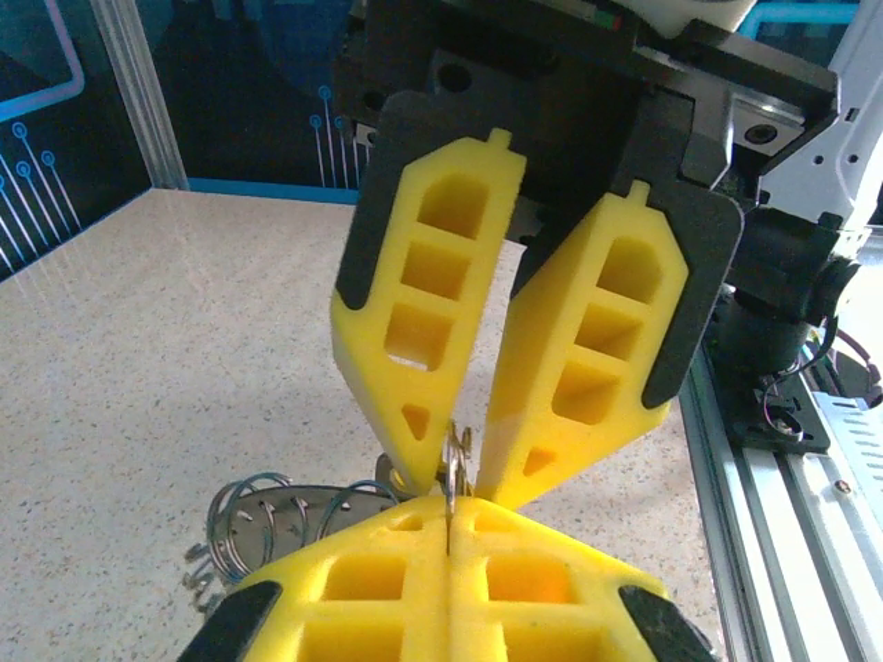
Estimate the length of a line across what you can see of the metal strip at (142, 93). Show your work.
Physical size ≈ 5.4 cm
Opposite edges: (122, 100), (160, 88)
Apparent size = sqrt((160 - 122)^2 + (100 - 88)^2) = 40 px
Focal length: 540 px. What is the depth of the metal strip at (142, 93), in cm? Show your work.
Distance from the camera = focal length * physical size / apparent size = 540 * 5.4 / 40 = 72.9 cm
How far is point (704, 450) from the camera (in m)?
0.395
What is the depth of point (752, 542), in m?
0.335
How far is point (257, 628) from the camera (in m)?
0.056
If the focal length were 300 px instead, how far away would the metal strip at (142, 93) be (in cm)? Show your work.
Distance from the camera = focal length * physical size / apparent size = 300 * 5.4 / 40 = 40.5 cm
